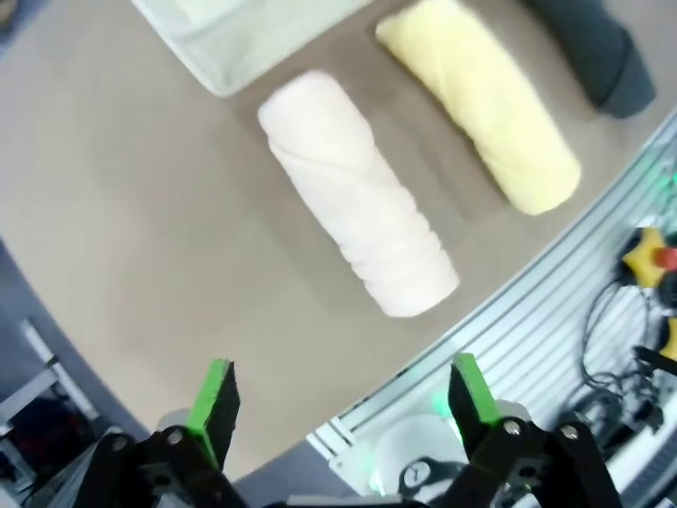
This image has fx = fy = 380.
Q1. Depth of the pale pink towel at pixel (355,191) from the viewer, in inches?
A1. The camera is 11.3 in from the pale pink towel at pixel (355,191).

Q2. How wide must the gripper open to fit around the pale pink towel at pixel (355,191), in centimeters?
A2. Around 7.2 cm across.

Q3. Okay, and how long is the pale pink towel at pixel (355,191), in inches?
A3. Estimated 8.4 in.

